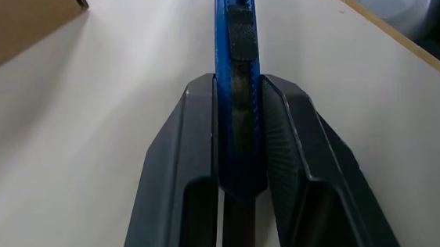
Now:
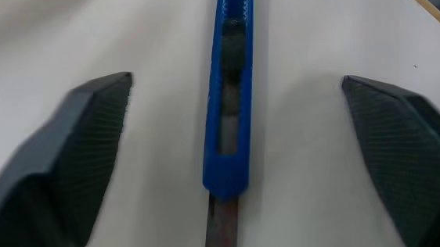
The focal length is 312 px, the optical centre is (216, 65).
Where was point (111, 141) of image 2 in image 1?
on the gripper
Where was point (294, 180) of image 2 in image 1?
out of view
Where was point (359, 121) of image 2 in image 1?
on the gripper
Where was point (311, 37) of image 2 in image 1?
hidden
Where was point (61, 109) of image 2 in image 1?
on the gripper
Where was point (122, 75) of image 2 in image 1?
on the gripper
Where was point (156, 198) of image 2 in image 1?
out of view
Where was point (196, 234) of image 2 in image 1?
out of view
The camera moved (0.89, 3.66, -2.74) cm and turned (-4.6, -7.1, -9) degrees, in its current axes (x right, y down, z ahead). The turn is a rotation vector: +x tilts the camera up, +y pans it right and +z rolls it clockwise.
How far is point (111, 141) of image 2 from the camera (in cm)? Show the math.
In image 1: it moves with the camera, so can't triangulate
Depth ≈ 8.1 cm
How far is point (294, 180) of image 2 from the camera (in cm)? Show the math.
In image 1: out of view, so can't triangulate
Depth ≈ 9.3 cm
